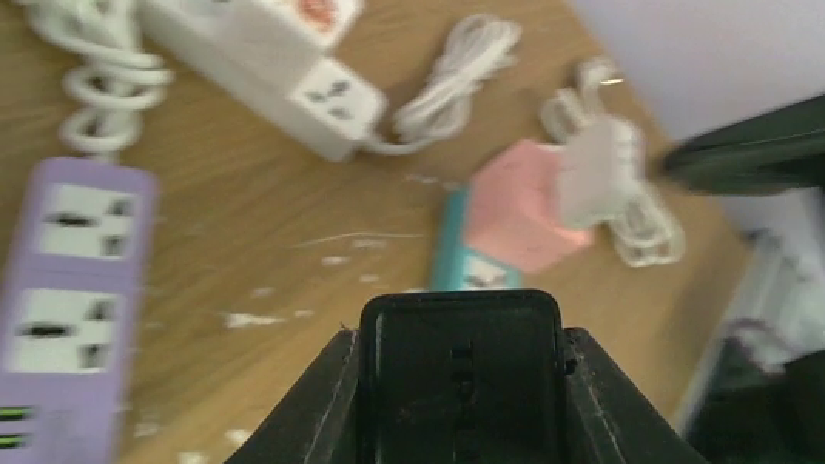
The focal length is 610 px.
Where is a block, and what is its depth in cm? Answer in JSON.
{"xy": [515, 228], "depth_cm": 37.3}
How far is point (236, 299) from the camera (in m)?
0.326
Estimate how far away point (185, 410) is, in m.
0.287
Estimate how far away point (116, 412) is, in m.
0.246
